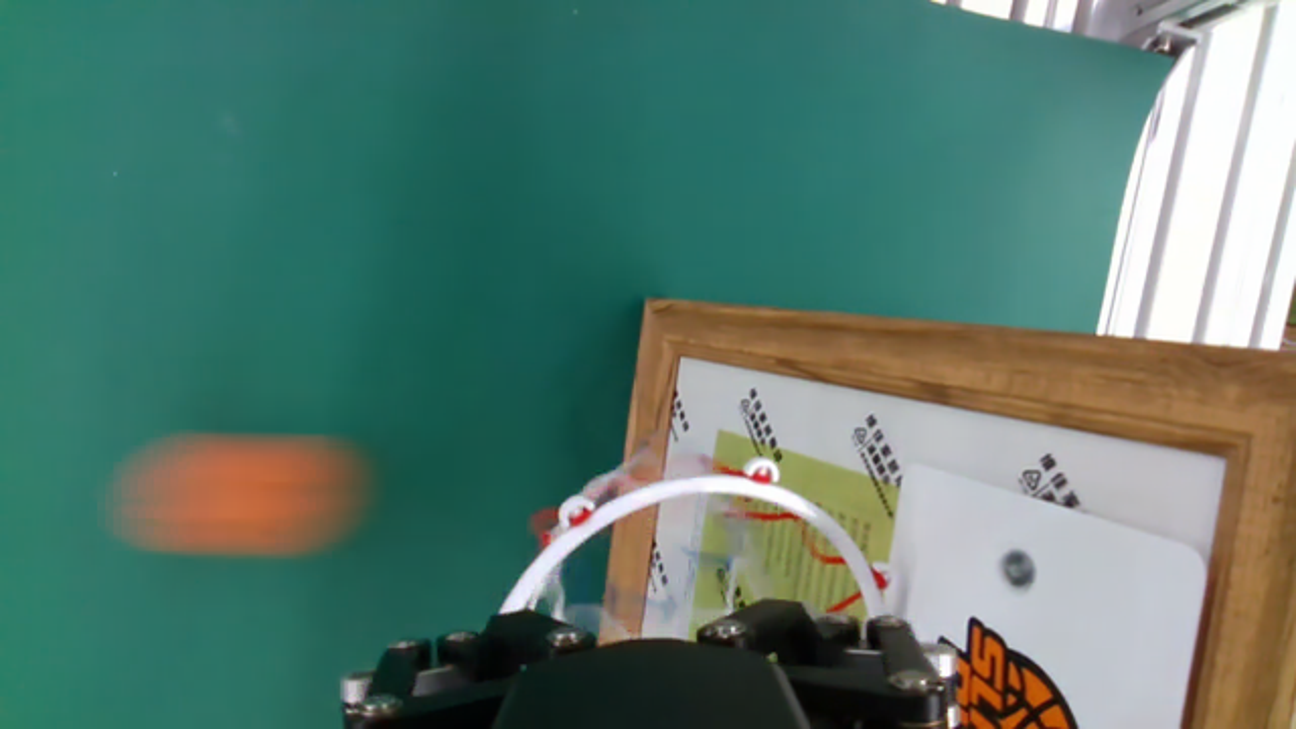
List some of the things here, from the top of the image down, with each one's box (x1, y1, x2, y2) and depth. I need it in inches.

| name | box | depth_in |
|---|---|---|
| yellow-green paper | [688, 431, 897, 634] | 15.5 |
| orange object | [113, 433, 364, 557] | 19.3 |
| clear plastic bag | [529, 443, 881, 640] | 16.6 |
| white plastic card | [887, 464, 1207, 729] | 10.7 |
| orange object | [956, 618, 1077, 729] | 11.8 |

